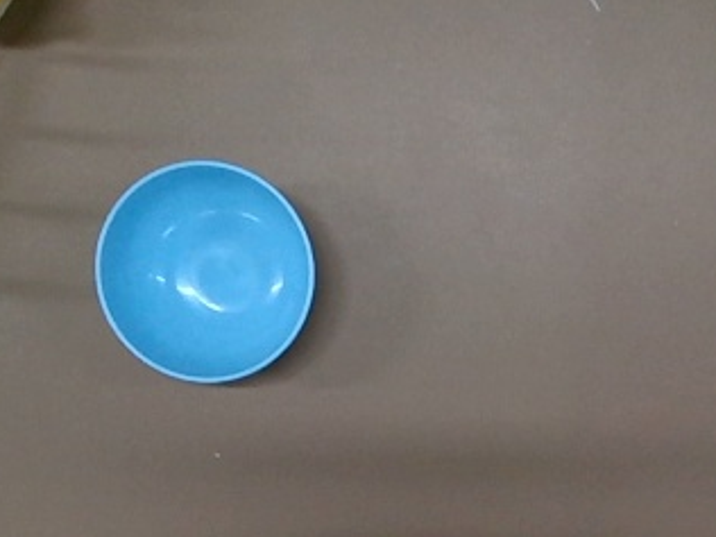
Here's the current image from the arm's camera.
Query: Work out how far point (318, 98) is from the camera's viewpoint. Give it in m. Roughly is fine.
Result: 0.60 meters
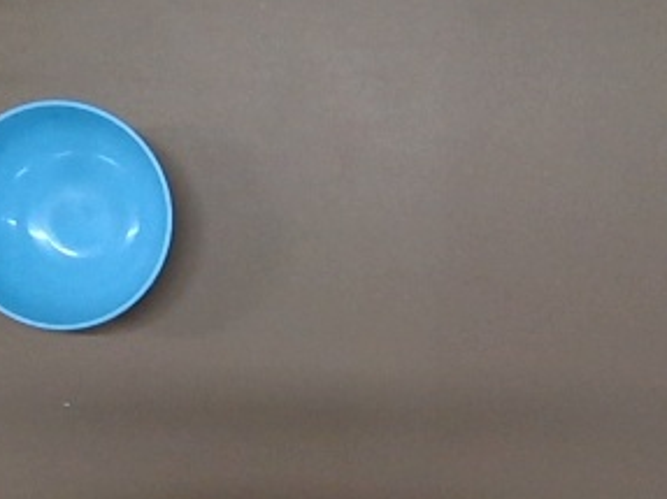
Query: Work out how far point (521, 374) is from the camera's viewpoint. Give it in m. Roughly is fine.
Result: 0.59 meters
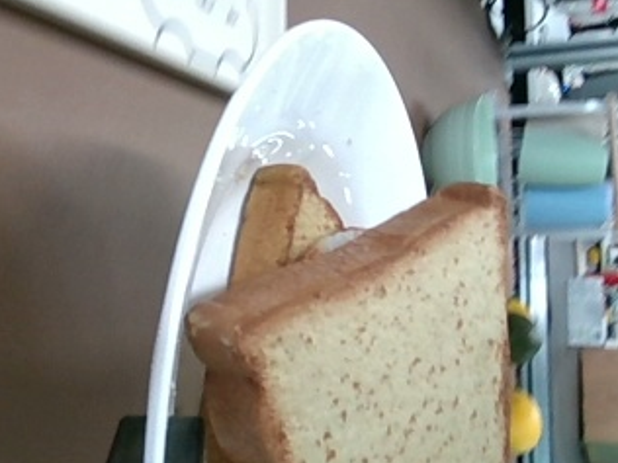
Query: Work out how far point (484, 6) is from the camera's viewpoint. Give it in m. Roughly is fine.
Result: 1.16 meters
